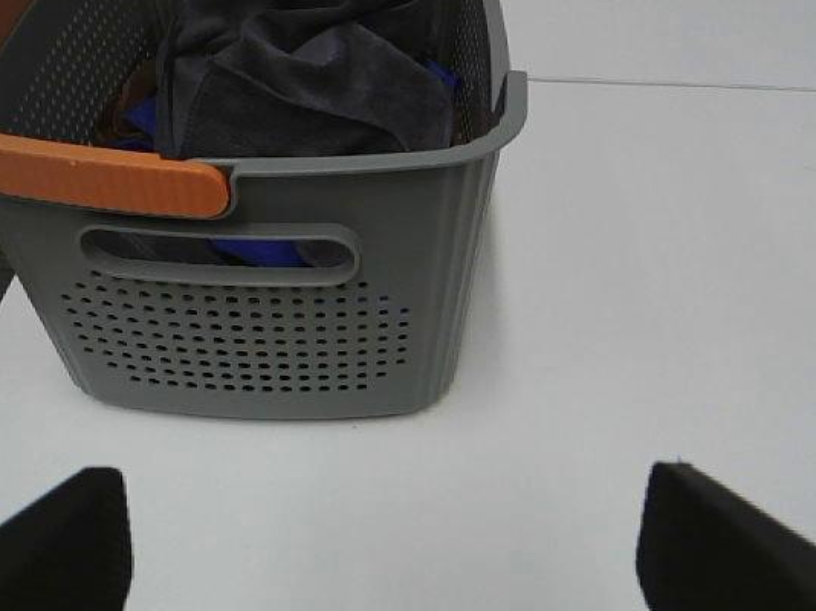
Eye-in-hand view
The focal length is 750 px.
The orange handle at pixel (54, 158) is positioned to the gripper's left.
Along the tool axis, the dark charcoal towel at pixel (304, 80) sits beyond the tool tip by 16.9in.
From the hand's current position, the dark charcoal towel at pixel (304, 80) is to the left.
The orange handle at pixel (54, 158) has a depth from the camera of 11.2in.
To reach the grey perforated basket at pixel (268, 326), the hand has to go left.
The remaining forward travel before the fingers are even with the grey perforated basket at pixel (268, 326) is 9.4in.
